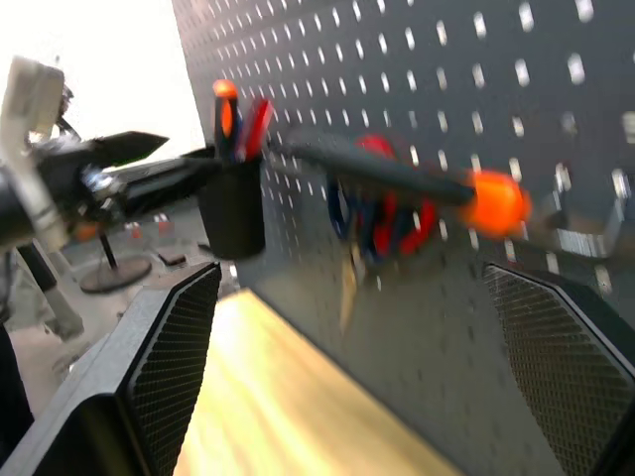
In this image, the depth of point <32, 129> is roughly 20.6 centimetres.
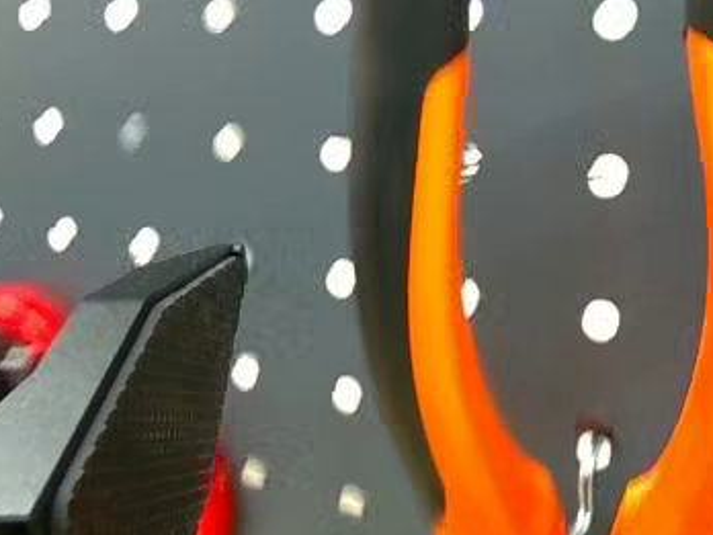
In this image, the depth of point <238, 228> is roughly 15.9 centimetres.
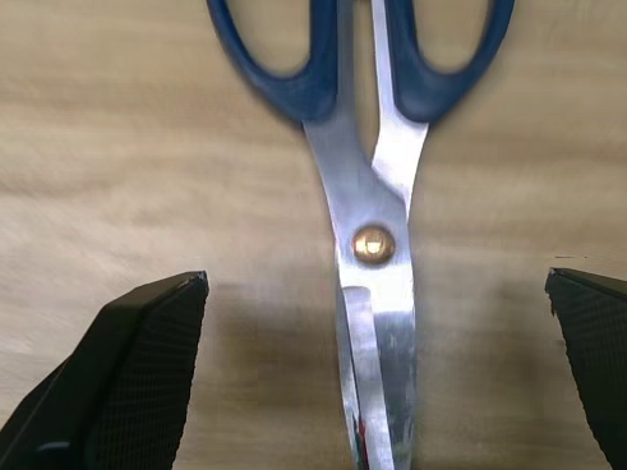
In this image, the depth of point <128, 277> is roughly 12.2 centimetres.
